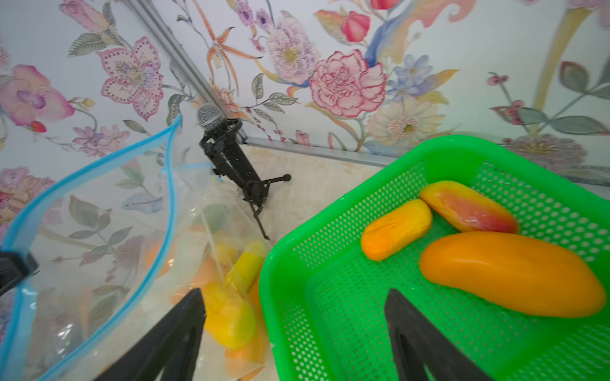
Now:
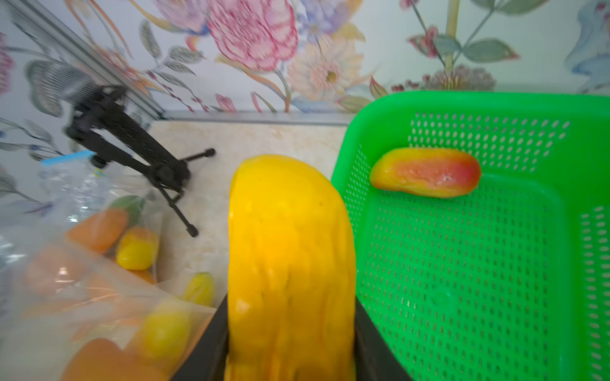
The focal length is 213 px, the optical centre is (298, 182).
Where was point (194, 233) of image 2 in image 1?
[268, 245]
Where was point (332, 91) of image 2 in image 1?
[406, 140]
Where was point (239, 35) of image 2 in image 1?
[333, 90]
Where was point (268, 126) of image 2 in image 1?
[340, 162]
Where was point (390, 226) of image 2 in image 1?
hidden
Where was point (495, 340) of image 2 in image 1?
out of view
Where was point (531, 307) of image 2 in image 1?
out of view
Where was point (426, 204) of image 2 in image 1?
hidden
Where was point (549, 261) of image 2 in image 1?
out of view
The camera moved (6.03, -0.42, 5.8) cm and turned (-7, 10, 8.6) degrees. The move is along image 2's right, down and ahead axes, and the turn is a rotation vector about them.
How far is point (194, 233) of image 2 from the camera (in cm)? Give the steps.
Match in image 1: (268, 245)
Lens distortion: small
Corrected for the turn = (268, 245) rotated by (7, -10, -8.6) degrees = (238, 226)
Disparity in x = 238 - 194 = 44 px
Pixels from centre = 238 - 298 = -60 px
Depth = (focal length * move right - pixels from centre * move ahead) / disparity = (213 * 6.03 - (-60) * 5.8) / 44 = (1284.39 - (-348)) / 44 = 1632.39 / 44 = 37.1 cm
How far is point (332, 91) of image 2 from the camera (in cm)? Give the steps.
Match in image 1: (406, 140)
Lens distortion: small
Corrected for the turn = (406, 140) rotated by (7, -10, -8.6) degrees = (357, 103)
Disparity in x = 357 - 332 = 25 px
Pixels from centre = 357 - 298 = 59 px
Depth = (focal length * move right - pixels from centre * move ahead) / disparity = (213 * 6.03 - 59 * 5.8) / 25 = (1284.39 - 342.2) / 25 = 942.19 / 25 = 37.7 cm
